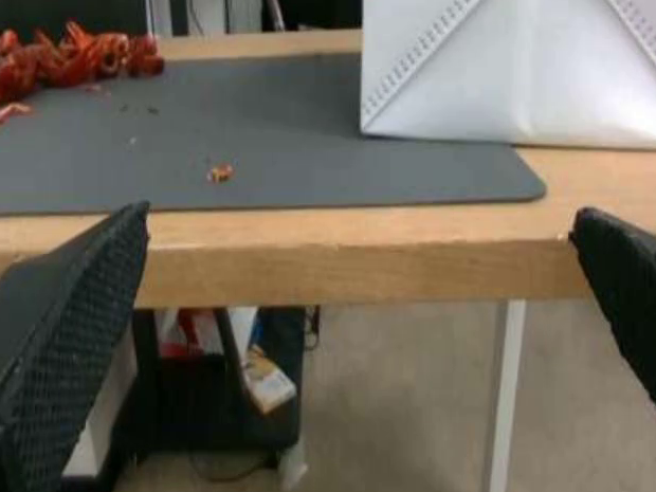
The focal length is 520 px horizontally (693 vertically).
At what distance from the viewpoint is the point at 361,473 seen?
3.937 feet

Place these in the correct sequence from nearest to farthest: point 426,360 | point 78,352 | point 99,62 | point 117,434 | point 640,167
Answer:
point 78,352 < point 640,167 < point 99,62 < point 117,434 < point 426,360

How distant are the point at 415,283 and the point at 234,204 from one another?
89mm

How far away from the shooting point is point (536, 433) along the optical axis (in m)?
1.279

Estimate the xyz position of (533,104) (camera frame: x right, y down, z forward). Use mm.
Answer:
(117, -61, 291)

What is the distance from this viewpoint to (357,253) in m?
0.208

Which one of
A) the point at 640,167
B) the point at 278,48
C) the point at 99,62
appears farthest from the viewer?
the point at 278,48

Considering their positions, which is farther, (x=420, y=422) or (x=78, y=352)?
(x=420, y=422)

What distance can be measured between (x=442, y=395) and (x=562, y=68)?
46.70 inches

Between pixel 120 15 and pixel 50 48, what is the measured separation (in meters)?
0.258

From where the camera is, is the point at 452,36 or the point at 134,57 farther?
the point at 134,57

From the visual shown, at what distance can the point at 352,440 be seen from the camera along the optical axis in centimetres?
127.5

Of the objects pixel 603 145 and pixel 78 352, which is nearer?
pixel 78 352

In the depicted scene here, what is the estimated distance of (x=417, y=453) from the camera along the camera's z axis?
4.077 feet

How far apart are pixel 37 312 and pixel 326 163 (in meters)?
0.211

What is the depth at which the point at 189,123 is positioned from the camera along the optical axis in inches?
14.43

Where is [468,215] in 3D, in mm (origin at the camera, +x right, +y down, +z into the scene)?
(61, -10, 225)

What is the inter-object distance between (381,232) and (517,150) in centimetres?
12.5

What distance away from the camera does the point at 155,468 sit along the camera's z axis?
1.219 meters

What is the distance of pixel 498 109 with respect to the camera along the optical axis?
0.970ft

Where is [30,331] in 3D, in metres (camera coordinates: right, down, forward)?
(-0.046, 0.010, 0.078)

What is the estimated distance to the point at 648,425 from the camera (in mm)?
1301

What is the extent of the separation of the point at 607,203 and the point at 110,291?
213 millimetres
